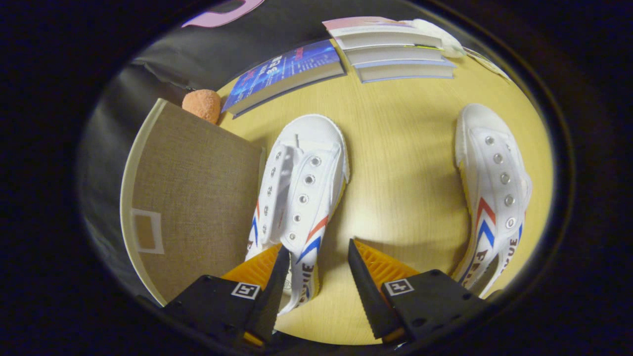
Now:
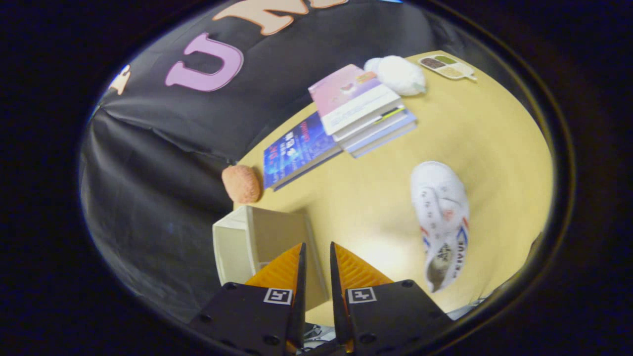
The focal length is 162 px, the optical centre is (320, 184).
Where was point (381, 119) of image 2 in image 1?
[413, 47]
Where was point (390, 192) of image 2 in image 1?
[414, 134]
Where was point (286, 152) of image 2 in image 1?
[266, 71]
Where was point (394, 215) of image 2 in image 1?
[415, 172]
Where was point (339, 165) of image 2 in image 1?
[334, 89]
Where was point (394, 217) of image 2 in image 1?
[414, 177]
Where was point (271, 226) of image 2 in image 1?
[186, 146]
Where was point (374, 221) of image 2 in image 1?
[377, 176]
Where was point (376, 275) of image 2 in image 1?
on the gripper
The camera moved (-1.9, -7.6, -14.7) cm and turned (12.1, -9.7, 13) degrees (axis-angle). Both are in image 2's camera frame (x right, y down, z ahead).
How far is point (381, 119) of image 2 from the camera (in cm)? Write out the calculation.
Same point in image 1: (413, 47)
Lens distortion: too large to triangulate
Estimated depth ≈ 27.9 cm
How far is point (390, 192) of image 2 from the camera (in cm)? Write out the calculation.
Same point in image 1: (414, 134)
Lens distortion: too large to triangulate
Estimated depth ≈ 29.4 cm
